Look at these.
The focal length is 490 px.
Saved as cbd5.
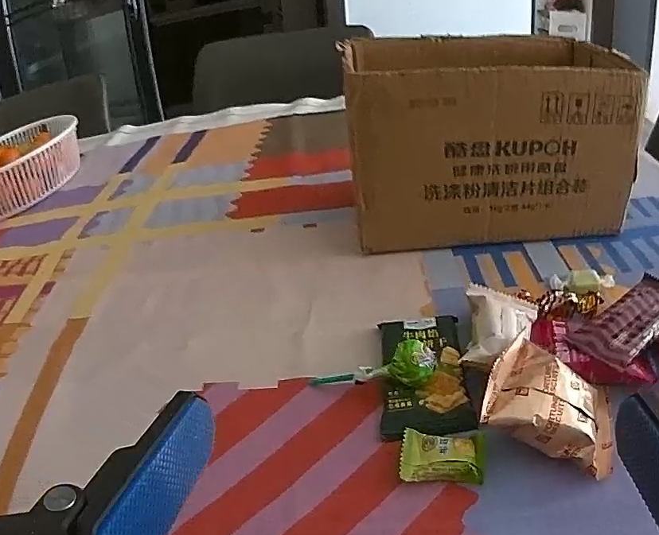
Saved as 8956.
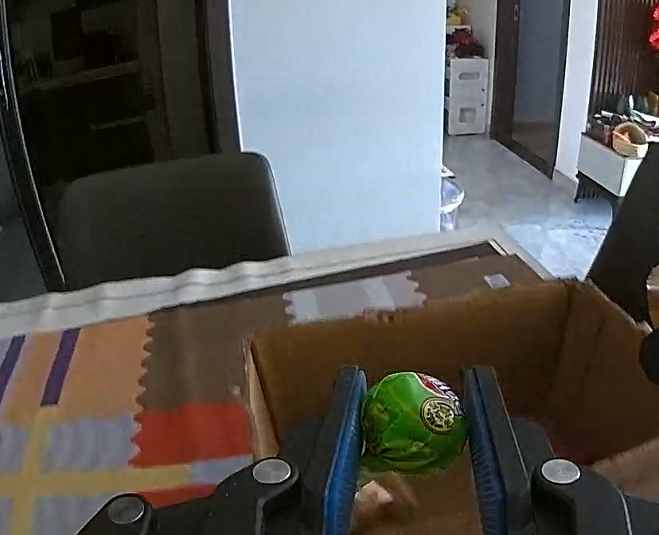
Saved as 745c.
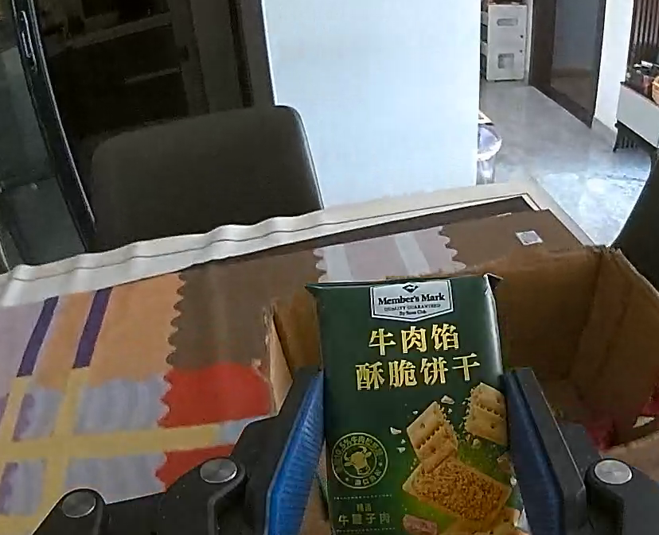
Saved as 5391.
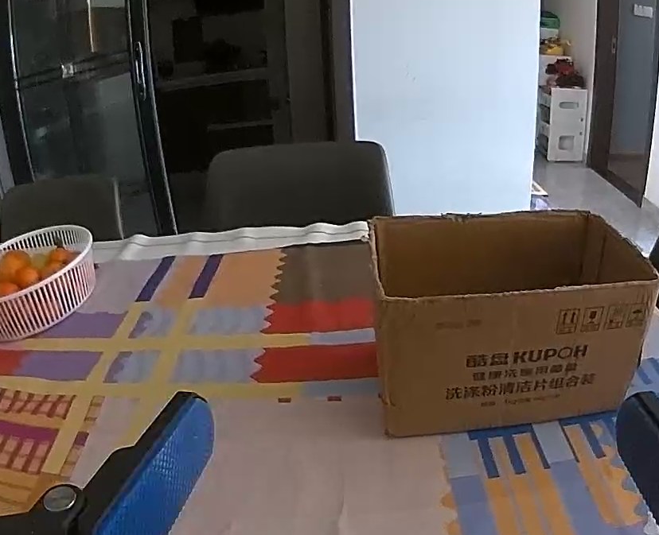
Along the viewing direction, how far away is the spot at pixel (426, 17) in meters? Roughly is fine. The camera is separated from the spot at pixel (426, 17) by 1.35 m.
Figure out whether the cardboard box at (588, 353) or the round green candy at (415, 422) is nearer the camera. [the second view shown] Checking the round green candy at (415, 422) against the cardboard box at (588, 353), the one with less depth is the round green candy.
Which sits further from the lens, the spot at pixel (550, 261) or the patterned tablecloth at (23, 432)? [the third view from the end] Of the pair the patterned tablecloth at (23, 432) and the spot at pixel (550, 261), the one farther out is the spot at pixel (550, 261).
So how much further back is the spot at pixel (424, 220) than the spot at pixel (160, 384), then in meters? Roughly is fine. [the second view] Measured from the camera, the spot at pixel (424, 220) sits behind the spot at pixel (160, 384) by 1.10 m.
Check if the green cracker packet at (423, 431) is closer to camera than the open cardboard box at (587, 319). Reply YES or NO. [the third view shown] YES
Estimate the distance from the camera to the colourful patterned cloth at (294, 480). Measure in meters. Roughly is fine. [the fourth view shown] In camera coordinates, the colourful patterned cloth at (294, 480) has a depth of 0.39 m.
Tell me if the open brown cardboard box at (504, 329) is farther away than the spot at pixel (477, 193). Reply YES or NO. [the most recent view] NO
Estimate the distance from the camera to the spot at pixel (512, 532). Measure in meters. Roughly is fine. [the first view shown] Measured from the camera, the spot at pixel (512, 532) is 0.20 m away.
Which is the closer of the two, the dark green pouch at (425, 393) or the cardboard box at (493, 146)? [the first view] Comparing how far the dark green pouch at (425, 393) and the cardboard box at (493, 146) are from the camera, the nearer is the dark green pouch.
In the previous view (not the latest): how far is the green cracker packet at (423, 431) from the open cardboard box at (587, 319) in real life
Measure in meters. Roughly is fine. A straight line from the open cardboard box at (587, 319) to the green cracker packet at (423, 431) would be 0.28 m long.
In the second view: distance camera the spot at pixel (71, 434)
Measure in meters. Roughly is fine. From the look of it, the spot at pixel (71, 434) is 0.42 m from the camera.
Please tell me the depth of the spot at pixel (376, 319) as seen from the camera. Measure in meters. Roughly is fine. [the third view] The z-distance from the camera to the spot at pixel (376, 319) is 0.12 m.
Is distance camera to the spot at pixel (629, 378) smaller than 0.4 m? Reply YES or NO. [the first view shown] YES
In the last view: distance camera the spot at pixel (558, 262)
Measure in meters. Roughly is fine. Looking through the camera, the spot at pixel (558, 262) is about 0.48 m away.
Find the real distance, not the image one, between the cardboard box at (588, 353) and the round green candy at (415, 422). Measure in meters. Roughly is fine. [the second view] The direct distance between the cardboard box at (588, 353) and the round green candy at (415, 422) works out to 0.26 m.
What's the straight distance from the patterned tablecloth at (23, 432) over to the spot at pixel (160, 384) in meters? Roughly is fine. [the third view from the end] Straight-line distance, the patterned tablecloth at (23, 432) to the spot at pixel (160, 384): 0.17 m.
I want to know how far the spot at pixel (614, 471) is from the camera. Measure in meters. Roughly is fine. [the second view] The camera's distance to the spot at pixel (614, 471) comes out to 0.19 m.
